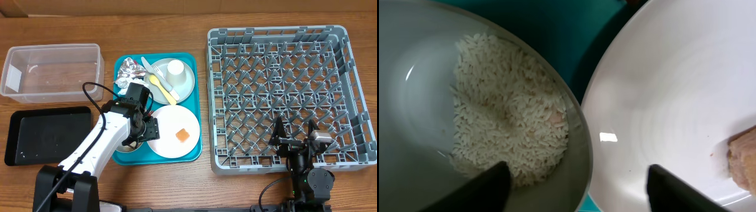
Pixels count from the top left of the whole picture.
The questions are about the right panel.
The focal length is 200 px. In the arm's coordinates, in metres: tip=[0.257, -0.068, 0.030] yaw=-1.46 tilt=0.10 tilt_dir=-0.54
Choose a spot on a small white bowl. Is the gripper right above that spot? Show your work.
Small white bowl: at (416, 112)
Spot straight below the gripper: (576, 172)
Offset right in the picture ≈ -0.090 m
Offset up in the picture ≈ 0.016 m
Picture right, in the arm's axes = (cos(yaw), sin(yaw)) = (cos(-1.46), sin(-1.46)) = (0.111, -0.994)
Picture up, in the arm's axes = (-sin(yaw), cos(yaw)) = (0.994, 0.111)
Move = offset right × picture right + offset up × picture up = -0.090 × (0.111, -0.994) + 0.016 × (0.994, 0.111) = (0.006, 0.091) m
Target = tip + move = (0.257, -0.068) + (0.006, 0.091) = (0.263, 0.023) m
Length of the move = √(0.006² + 0.091²) = 0.091 m
Lined up (within 0.02 m)? 0.091 ≥ 0.02, so no
